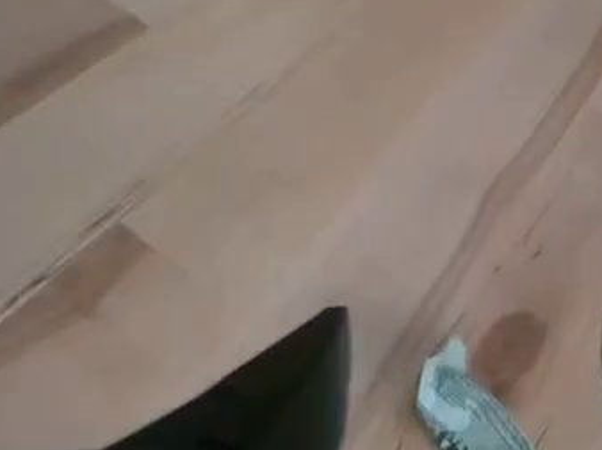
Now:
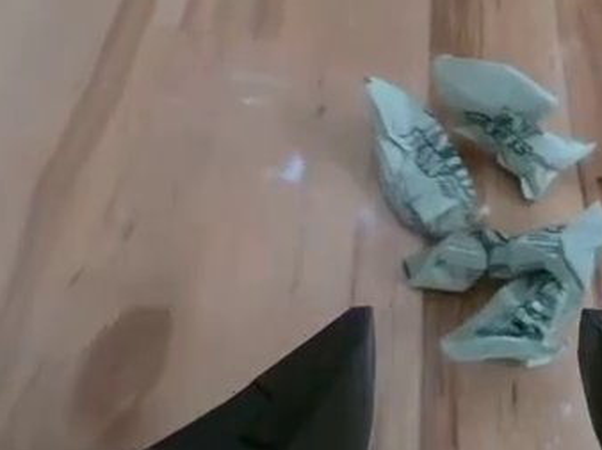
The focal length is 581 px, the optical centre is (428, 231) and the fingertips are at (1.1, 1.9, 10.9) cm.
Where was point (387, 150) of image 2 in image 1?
out of view
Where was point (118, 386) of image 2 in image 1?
[504, 361]
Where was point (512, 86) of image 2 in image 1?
out of view
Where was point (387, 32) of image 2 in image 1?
out of view
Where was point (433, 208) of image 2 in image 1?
out of view
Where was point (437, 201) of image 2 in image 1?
out of view
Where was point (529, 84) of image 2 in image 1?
out of view
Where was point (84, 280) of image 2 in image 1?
[502, 273]
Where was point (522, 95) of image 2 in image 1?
out of view
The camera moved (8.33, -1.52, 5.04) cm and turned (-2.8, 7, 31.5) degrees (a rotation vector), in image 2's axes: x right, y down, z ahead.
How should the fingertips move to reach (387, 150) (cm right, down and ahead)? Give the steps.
Same point in image 1: out of view, so can't triangulate
Depth ≈ 15.3 cm
Right of the camera = (x - centre x) · depth / focal length = (387 - 428) · 15.3 / 581 = -1.1 cm
Down from the camera = (y - centre y) · depth / focal length = (150 - 231) · 15.3 / 581 = -2.1 cm
Offset = (right, down, depth) - fingertips = (-1.1, -2.1, 15.3) - (1.1, 1.9, 10.9) = (-2.2, -4.0, 4.4) cm
Is that point where the fingertips would close? no
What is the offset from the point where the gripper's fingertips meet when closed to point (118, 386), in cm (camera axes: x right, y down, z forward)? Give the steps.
Same point in image 1: (504, 361)
Lens distortion: small
With the camera's turn undone = (504, 361) rotated by (2.8, -7, -31.5) degrees = (483, 293)
Disparity in x = 483 - 118 = 365 px
Pixels from centre = 483 - 428 = 55 px
Depth = (focal length · move right - pixels from centre · move ahead) / disparity = (581 · 8.33 - 55 · 5.04) / 365 = (4839.73 - 277.2) / 365 = 4562.53 / 365 = 12.5 cm
Right of the camera = (x - centre x) · depth / focal length = (118 - 428) · 12.5 / 581 = -6.7 cm
Down from the camera = (y - centre y) · depth / focal length = (386 - 231) · 12.5 / 581 = 3.3 cm
Offset = (right, down, depth) - fingertips = (-6.7, 3.3, 12.5) - (1.1, 1.9, 10.9) = (-7.8, 1.4, 1.6) cm
Is that point where the fingertips would close? no
